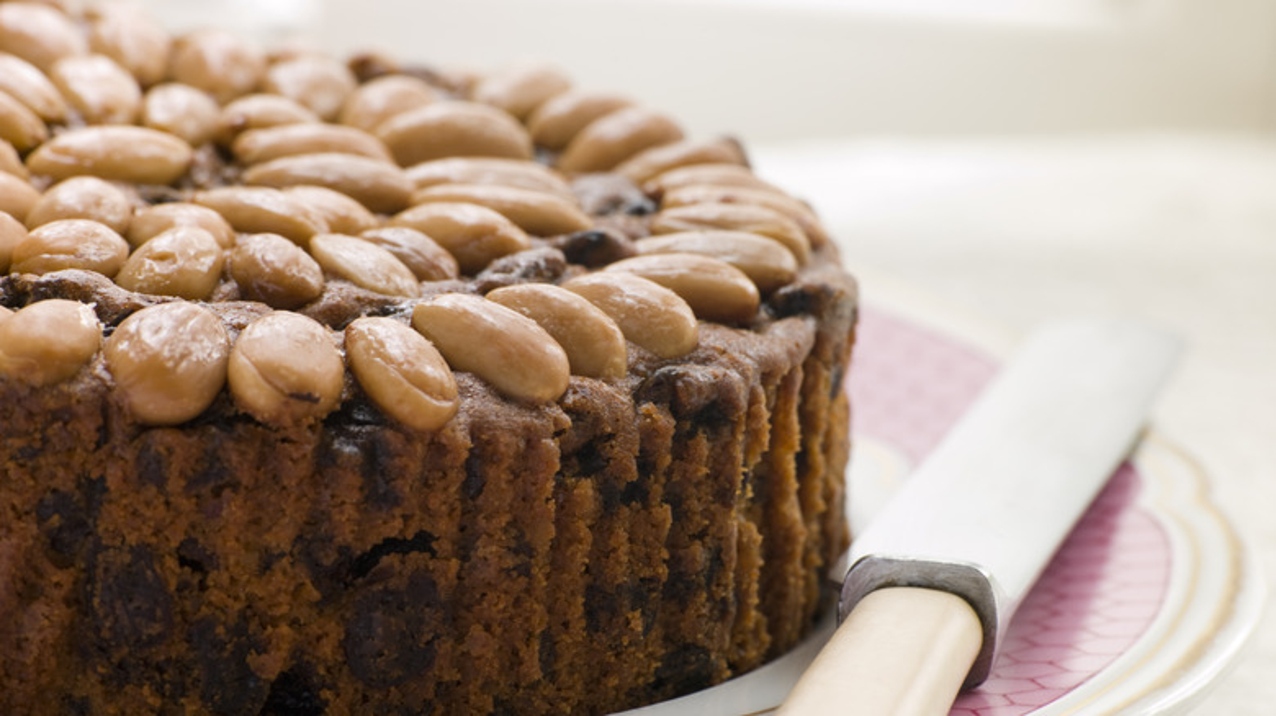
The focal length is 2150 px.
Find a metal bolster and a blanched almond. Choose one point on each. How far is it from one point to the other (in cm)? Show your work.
Metal bolster: at (938, 581), depth ≈ 24.3 cm
Blanched almond: at (514, 206), depth ≈ 27.0 cm
Difference in the image plane ≈ 6.6 cm
Depth difference = 27.0 - 24.3 = 2.7 cm
Straight-line distance = sqrt(difference in the image plane^2 + depth difference^2) = sqrt(6.6^2 + 2.7^2) = 7.1 cm
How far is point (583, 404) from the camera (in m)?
0.232
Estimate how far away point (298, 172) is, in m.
0.275
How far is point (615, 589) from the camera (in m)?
0.239
